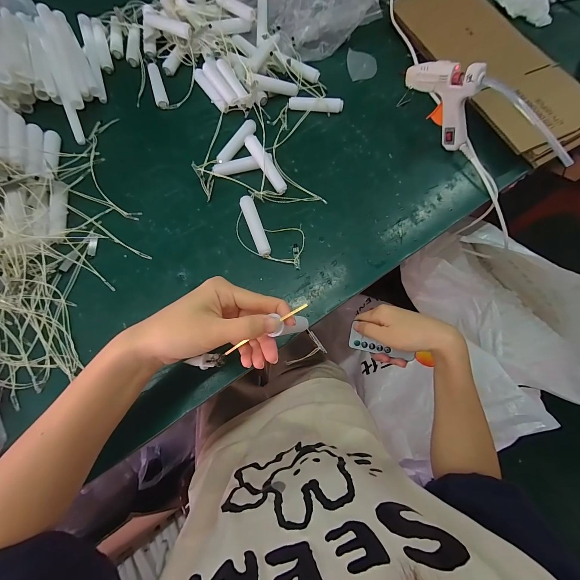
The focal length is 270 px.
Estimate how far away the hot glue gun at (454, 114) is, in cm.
42.3
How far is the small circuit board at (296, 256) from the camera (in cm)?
37.7
